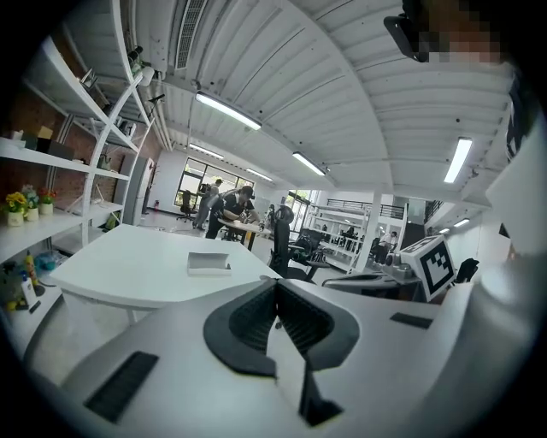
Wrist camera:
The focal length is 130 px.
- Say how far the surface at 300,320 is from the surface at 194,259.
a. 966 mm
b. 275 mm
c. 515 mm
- c. 515 mm
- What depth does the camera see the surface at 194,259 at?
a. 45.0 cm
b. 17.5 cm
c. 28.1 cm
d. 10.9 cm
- a. 45.0 cm
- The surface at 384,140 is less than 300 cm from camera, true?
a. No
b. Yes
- b. Yes
